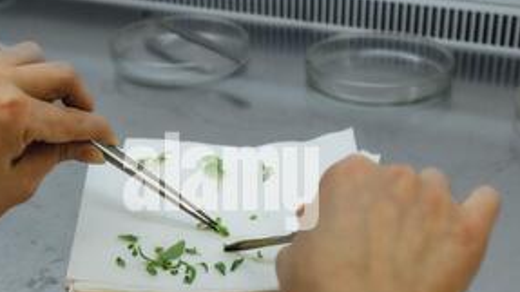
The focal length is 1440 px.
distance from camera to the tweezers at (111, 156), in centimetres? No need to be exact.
Its depth is about 80 cm.

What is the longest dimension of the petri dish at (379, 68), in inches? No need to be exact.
Maybe 4 in.

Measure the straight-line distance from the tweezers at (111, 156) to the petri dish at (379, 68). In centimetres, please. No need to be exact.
Straight line: 25 cm.

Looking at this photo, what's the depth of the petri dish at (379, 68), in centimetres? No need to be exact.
That's 97 cm.

